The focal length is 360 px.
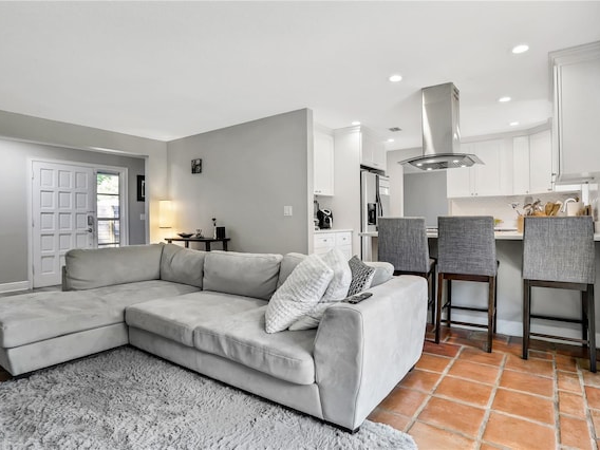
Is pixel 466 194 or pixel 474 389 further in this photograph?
pixel 466 194

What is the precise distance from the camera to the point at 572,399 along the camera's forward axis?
6.53 feet

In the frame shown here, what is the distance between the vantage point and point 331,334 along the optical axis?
65.0 inches

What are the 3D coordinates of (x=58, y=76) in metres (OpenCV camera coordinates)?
(-2.33, -1.44, 3.52)

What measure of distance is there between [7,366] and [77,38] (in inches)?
93.6

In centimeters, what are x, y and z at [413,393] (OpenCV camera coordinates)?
(67, 99, 209)

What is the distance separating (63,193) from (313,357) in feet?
19.7

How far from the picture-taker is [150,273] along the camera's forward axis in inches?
143

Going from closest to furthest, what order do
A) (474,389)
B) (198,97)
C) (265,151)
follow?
1. (474,389)
2. (198,97)
3. (265,151)

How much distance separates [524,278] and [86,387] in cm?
301

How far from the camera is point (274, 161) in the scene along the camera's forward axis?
4804 millimetres

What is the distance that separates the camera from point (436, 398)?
2024 mm

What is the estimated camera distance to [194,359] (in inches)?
88.2

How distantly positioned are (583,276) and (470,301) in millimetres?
1027

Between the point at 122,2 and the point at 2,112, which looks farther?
the point at 2,112

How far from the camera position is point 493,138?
5.72 m

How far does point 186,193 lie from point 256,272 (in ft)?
11.9

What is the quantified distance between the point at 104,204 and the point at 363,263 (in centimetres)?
598

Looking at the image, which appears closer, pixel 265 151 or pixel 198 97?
pixel 198 97

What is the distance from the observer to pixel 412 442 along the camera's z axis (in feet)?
5.25

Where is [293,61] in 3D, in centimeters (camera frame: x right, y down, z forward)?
(-6, -145, 318)

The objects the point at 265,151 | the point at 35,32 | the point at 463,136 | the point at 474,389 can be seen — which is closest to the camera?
the point at 474,389

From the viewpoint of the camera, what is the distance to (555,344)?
285 cm
